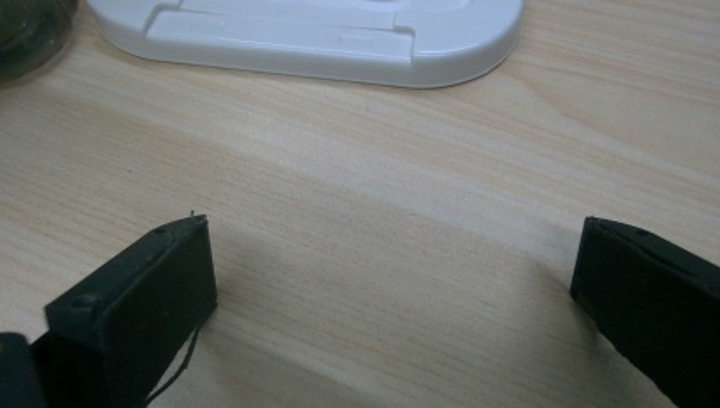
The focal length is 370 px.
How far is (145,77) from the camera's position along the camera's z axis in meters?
0.134

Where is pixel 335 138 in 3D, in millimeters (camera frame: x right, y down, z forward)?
(-8, -21, 121)

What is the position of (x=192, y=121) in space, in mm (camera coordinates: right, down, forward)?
(-56, -28, 124)

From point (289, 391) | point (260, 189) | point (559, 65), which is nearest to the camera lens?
point (289, 391)

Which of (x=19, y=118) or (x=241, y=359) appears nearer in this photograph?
(x=241, y=359)

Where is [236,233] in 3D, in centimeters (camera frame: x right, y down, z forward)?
(-3.5, 0.9, 10.6)

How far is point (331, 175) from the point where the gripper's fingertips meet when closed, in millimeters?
23

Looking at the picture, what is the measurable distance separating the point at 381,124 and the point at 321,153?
0.022m

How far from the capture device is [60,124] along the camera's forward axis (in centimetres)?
12.4

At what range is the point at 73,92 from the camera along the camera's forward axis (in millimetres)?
131

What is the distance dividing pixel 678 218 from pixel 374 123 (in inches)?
3.74

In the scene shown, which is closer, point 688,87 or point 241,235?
point 241,235

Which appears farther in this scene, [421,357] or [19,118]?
[19,118]

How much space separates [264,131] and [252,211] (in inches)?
1.15

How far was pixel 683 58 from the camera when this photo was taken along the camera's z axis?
0.446 feet

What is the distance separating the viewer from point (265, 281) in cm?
10.0

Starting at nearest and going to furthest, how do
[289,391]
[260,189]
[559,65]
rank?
1. [289,391]
2. [260,189]
3. [559,65]

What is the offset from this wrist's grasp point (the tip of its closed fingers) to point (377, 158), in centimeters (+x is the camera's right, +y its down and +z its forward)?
(-0.3, -2.1, 0.5)

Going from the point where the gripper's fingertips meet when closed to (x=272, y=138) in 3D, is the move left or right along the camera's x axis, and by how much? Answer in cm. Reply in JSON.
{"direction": "left", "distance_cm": 3.7}

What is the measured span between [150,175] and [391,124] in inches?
3.09

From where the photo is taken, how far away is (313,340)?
0.092m

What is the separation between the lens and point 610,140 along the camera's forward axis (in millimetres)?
120

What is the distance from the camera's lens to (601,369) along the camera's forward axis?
3.50 inches

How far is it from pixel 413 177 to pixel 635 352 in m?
0.068

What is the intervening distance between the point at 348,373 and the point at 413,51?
0.099 metres

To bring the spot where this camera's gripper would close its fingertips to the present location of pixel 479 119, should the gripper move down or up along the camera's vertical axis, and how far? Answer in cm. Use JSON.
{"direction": "up", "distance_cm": 3.5}

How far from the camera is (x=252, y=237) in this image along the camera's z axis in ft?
0.346
